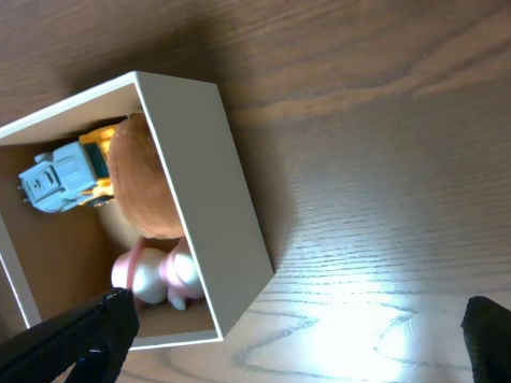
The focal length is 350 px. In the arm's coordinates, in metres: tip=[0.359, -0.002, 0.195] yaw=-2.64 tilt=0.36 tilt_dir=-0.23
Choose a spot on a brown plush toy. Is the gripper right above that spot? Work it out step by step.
Brown plush toy: pixel (136, 171)
Where the gripper would land: (365, 189)
Offset right in the image ≈ -0.158 m
Offset up in the image ≈ 0.018 m
Image right, in the arm's axes = (cos(yaw), sin(yaw)) = (cos(-2.64), sin(-2.64)) = (-0.877, -0.481)
Image up, in the arm's axes = (-sin(yaw), cos(yaw)) = (0.481, -0.877)
Move = offset right × image right + offset up × image up = -0.158 × (-0.877, -0.481) + 0.018 × (0.481, -0.877) = (0.147, 0.060) m
New position = tip + move = (0.359, -0.002) + (0.147, 0.060) = (0.506, 0.058) m
Distance to move = √(0.147² + 0.060²) = 0.159 m
Lined up (within 0.02 m)? 0.159 ≥ 0.02, so no
